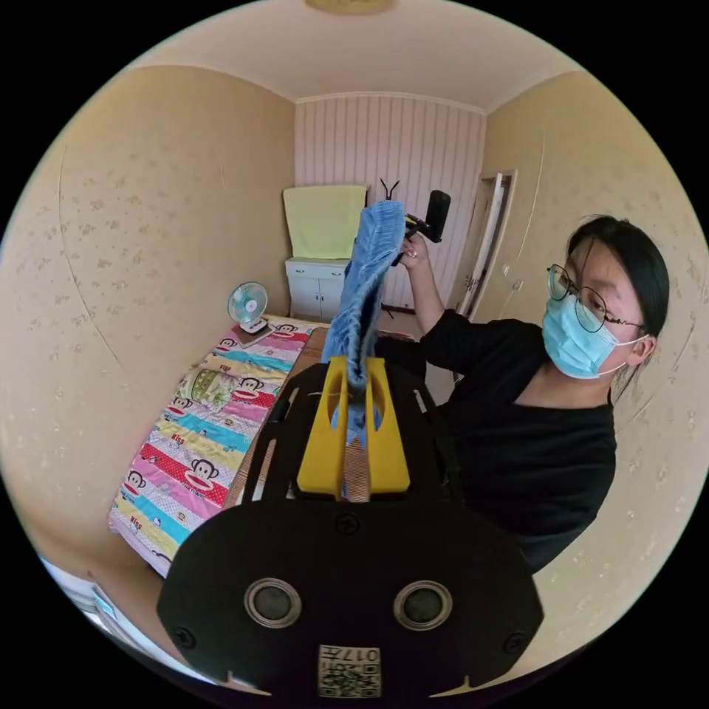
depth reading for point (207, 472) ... 1.00 m
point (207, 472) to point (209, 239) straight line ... 1.89 m
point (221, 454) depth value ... 1.11 m
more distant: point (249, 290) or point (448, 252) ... point (448, 252)
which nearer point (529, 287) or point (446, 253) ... point (529, 287)
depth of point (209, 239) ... 1.41 m
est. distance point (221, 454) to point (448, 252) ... 3.46 m
